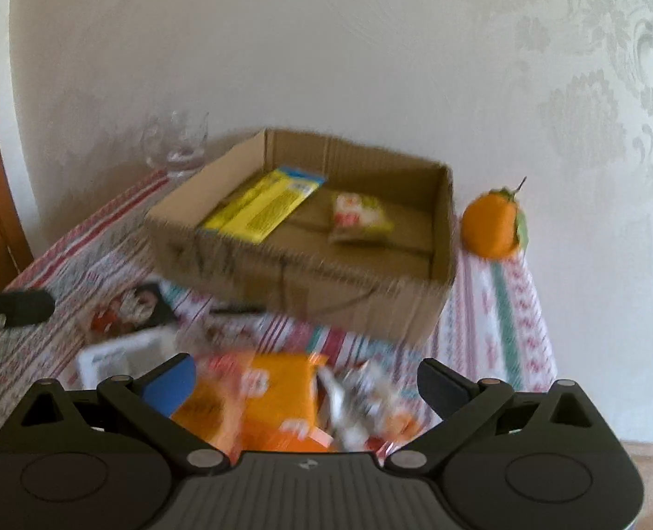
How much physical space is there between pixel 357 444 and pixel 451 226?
0.201 meters

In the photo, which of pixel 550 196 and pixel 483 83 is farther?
pixel 550 196

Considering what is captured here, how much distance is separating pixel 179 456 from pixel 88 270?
12.90 inches

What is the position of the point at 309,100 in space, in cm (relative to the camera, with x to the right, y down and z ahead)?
(-2.1, -22.4, 43.2)

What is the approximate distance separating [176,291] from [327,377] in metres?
0.163

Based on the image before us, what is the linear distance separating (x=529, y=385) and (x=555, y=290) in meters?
0.316

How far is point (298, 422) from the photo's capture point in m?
0.187

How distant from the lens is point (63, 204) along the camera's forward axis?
0.677m

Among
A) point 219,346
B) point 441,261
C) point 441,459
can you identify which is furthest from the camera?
point 441,261

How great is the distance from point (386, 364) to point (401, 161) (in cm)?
27.0

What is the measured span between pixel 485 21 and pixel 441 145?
0.184 meters

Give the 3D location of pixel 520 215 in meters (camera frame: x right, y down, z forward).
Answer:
(0.229, -0.059, 0.359)

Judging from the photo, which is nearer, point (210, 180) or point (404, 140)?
point (210, 180)

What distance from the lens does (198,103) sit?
0.466 meters

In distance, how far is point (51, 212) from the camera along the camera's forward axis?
0.711 m

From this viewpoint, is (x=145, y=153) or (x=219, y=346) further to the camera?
(x=145, y=153)

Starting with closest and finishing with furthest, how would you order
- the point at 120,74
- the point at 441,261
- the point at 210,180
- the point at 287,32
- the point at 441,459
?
1. the point at 441,459
2. the point at 441,261
3. the point at 210,180
4. the point at 287,32
5. the point at 120,74

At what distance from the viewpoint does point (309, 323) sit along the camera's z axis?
28.3cm

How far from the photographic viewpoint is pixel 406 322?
0.803ft

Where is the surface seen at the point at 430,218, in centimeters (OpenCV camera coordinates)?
(13.5, -6.1, 43.3)

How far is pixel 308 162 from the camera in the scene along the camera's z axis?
45.6cm

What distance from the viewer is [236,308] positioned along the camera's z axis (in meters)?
0.281

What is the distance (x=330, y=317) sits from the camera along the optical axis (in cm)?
26.4
